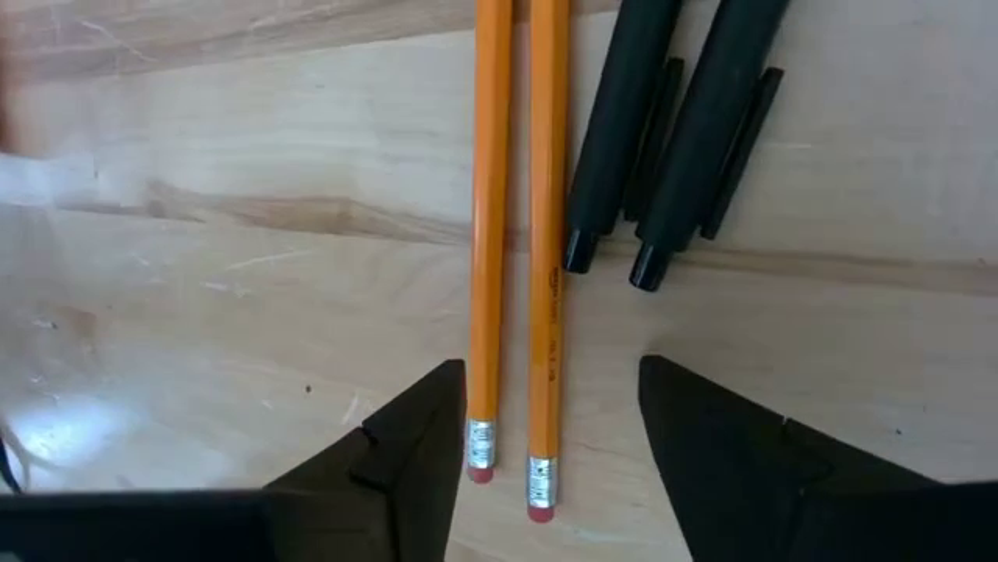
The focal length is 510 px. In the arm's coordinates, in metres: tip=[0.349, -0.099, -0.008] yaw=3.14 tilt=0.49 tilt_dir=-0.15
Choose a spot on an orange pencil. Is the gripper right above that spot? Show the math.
Orange pencil: pixel (552, 119)
Going straight down, the gripper lands at: (549, 375)
Error right in the picture ~ 0.003 m
Error up in the picture ~ 0.053 m
Picture right, in the arm's axes = (cos(yaw), sin(yaw)) = (cos(3.14), sin(3.14)) = (-1.000, 0.002)
Picture up, in the arm's axes = (-sin(yaw), cos(yaw)) = (-0.002, -1.000)
Move = error right * picture right + error up * picture up = 0.003 * (-1.000, 0.002) + 0.053 * (-0.002, -1.000) = (-0.003, -0.053) m
Target = tip + move = (0.349, -0.099) + (-0.003, -0.053) = (0.346, -0.152) m
Distance to move = sqrt((-0.003)**2 + (-0.053)**2) = 0.053 m
Lined up (within 0.02 m)? 0.053 >= 0.02, so no
